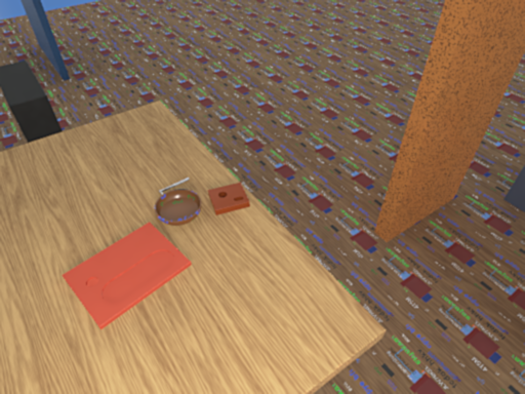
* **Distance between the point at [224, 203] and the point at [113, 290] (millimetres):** 251
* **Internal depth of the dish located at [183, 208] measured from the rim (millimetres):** 16
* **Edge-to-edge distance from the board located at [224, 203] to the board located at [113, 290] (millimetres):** 104
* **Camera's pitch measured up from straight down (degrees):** 46
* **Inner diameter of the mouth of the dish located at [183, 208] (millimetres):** 84
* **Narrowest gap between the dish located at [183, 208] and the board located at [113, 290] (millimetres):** 16
